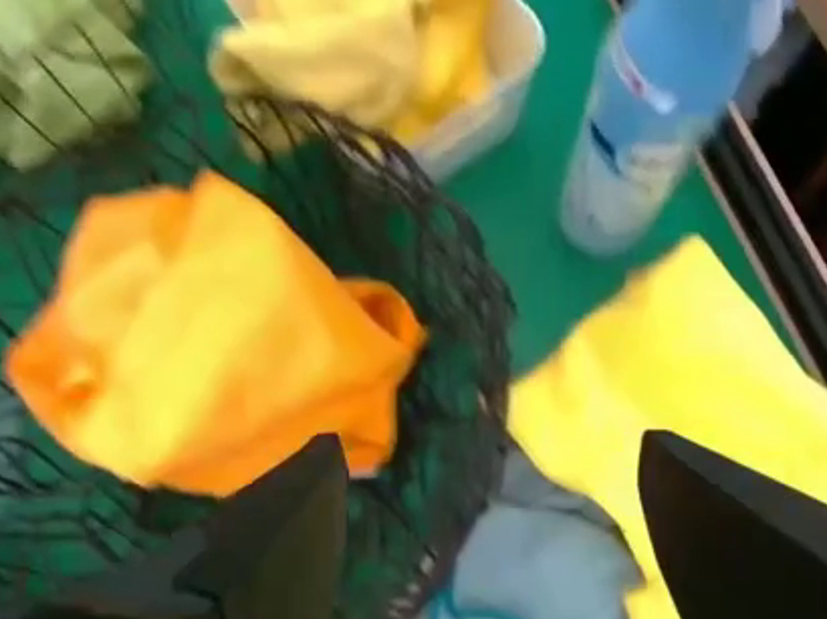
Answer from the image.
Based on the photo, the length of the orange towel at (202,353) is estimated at twenty-one centimetres.
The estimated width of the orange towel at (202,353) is fifteen centimetres.
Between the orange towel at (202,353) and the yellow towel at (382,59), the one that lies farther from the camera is the yellow towel.
